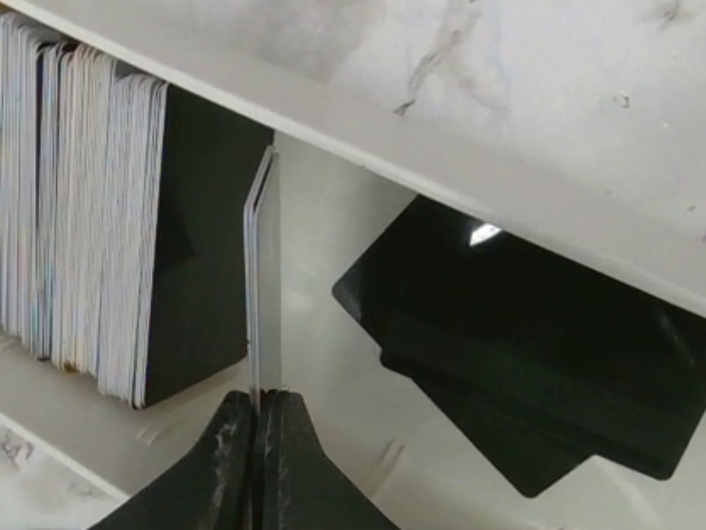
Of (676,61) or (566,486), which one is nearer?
(676,61)

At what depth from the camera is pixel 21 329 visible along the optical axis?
0.656ft

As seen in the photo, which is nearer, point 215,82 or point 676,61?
point 215,82

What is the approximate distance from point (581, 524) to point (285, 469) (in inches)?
5.65

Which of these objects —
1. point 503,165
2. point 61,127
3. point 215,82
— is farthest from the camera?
point 503,165

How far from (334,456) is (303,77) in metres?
0.118

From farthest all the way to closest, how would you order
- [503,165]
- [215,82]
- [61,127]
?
[503,165] → [61,127] → [215,82]

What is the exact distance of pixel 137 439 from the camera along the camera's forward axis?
0.185 m

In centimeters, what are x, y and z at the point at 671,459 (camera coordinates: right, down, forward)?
(8.5, 5.2, 19.8)

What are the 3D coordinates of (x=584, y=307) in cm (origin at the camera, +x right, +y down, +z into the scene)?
(6.1, 1.2, 19.9)

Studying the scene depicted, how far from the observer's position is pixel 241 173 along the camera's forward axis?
0.656 ft

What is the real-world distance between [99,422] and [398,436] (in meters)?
0.091

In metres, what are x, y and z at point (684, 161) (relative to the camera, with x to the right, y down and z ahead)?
(0.081, -0.025, 0.188)

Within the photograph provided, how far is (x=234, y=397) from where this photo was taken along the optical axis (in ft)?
0.450

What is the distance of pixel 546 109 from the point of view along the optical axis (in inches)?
7.76

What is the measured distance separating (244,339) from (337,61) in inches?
3.44

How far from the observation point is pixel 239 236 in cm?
20.8

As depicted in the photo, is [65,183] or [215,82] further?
[65,183]

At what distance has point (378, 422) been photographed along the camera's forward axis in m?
0.227

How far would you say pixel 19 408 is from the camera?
0.181 m

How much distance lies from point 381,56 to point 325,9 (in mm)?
22

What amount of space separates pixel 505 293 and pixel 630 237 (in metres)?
0.044

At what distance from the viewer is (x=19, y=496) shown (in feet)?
0.970
